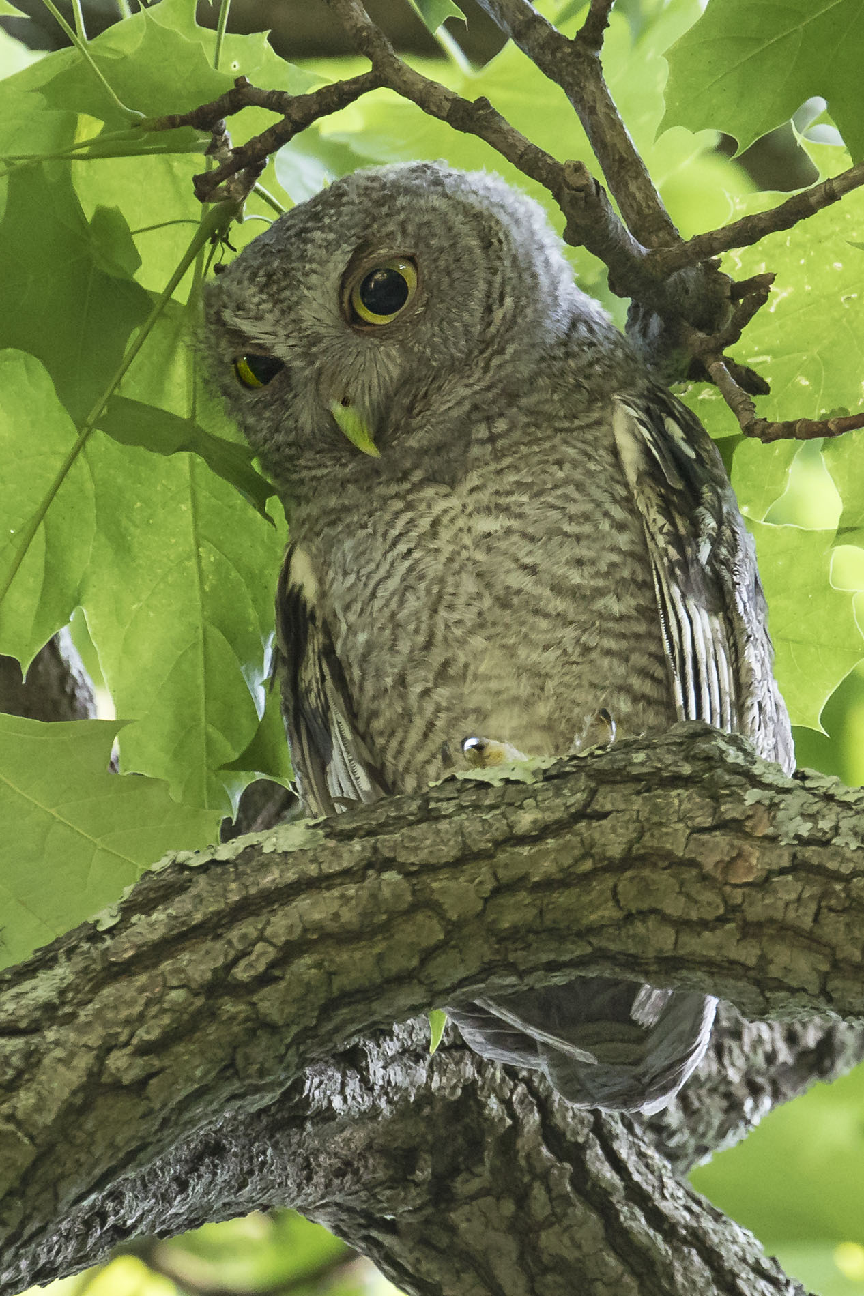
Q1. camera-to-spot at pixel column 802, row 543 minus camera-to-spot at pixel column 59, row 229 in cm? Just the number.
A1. 5.1

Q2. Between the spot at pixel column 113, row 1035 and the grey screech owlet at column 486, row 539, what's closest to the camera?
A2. spot at pixel column 113, row 1035

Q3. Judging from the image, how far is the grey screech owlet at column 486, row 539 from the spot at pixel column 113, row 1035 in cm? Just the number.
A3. 12.7

